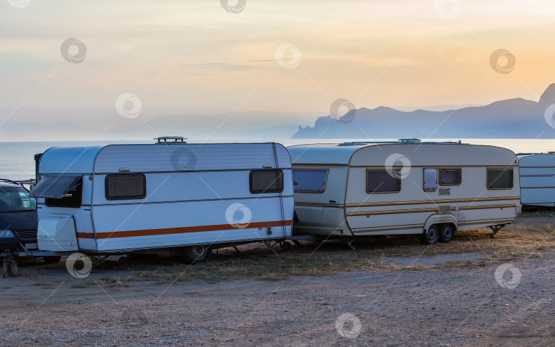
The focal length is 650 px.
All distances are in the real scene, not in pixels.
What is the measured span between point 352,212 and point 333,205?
47 centimetres

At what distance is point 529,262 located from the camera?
13109mm

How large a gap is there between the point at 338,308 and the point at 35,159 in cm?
826

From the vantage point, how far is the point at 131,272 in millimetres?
12398

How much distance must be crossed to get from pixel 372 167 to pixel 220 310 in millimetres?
7430

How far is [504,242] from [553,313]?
8.93 meters

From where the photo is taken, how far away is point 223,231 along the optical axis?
527 inches

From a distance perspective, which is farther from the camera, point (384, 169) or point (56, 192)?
point (384, 169)

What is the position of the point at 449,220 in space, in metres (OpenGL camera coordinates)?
(4.47, -1.22, -16.95)

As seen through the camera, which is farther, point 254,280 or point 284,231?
point 284,231

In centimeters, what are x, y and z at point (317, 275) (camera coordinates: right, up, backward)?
(74, -187, -1196)

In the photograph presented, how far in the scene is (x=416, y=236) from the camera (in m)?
16.9

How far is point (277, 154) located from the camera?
46.1ft

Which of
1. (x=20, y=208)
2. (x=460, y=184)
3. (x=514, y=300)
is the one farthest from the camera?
(x=460, y=184)

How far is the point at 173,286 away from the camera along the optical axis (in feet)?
35.5

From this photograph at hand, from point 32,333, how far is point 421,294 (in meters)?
5.57

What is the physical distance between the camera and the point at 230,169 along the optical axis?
1348cm

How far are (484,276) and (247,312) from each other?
4886 millimetres

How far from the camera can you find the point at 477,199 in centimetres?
1753

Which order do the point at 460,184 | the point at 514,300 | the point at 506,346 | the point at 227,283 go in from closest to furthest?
1. the point at 506,346
2. the point at 514,300
3. the point at 227,283
4. the point at 460,184

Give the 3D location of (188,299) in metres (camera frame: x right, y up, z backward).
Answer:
(-1.32, -1.87, -9.69)

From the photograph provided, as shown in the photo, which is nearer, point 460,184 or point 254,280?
point 254,280

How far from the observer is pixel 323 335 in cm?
758
